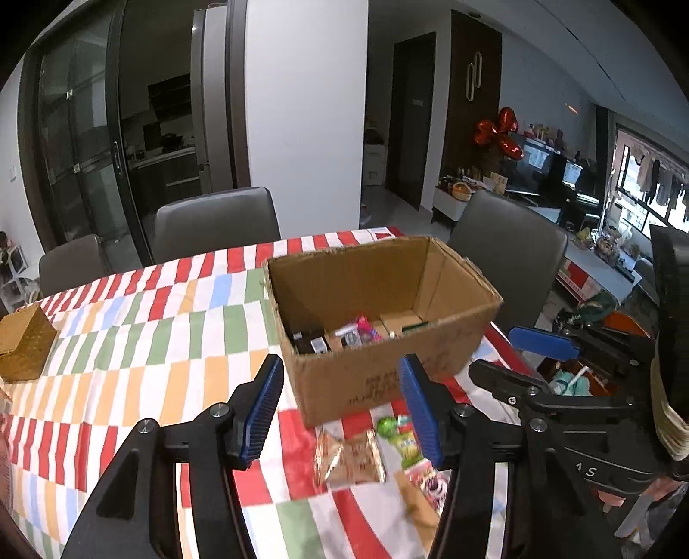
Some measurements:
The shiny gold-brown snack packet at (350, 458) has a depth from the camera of 231 mm.
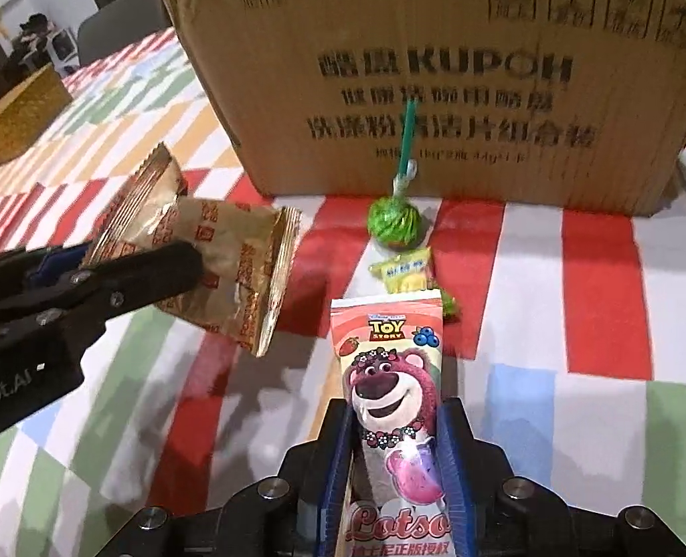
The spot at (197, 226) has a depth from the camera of 155 mm.
